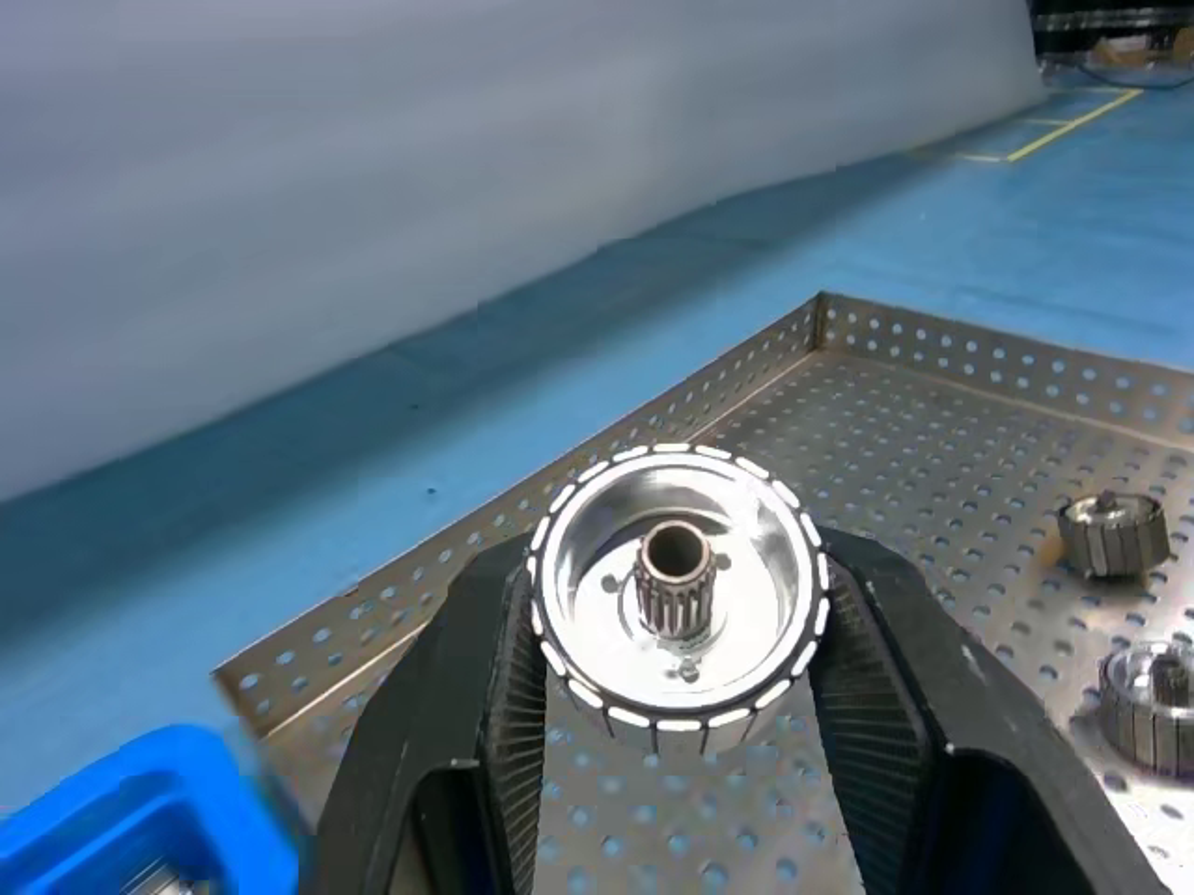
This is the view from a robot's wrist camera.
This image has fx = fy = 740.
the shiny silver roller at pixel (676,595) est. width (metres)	0.03
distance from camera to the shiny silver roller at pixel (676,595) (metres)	0.08
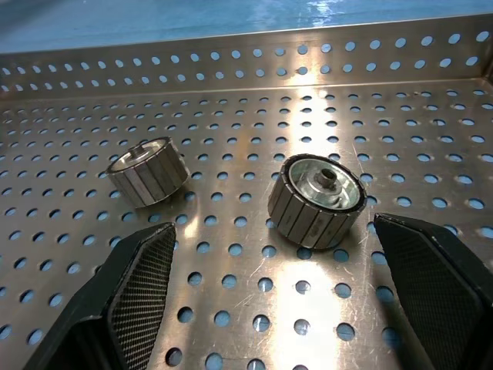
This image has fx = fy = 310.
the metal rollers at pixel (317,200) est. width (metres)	0.03
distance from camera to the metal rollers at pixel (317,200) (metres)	0.12
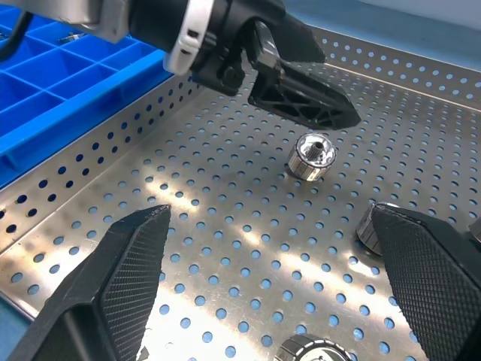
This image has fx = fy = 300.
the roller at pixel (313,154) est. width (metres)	0.03
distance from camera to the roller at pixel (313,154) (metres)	0.26
